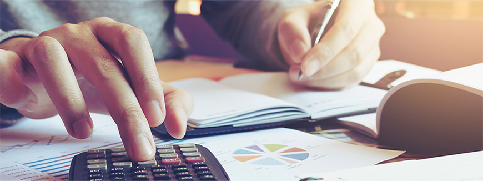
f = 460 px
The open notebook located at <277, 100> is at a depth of 389mm.
